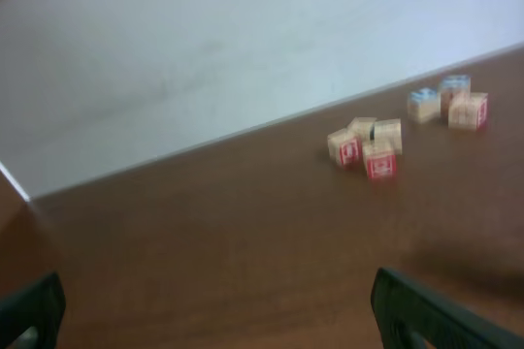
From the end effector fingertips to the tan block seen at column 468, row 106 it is 0.437 metres.
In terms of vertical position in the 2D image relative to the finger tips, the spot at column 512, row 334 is further down.
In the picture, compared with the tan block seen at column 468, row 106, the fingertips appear lower.
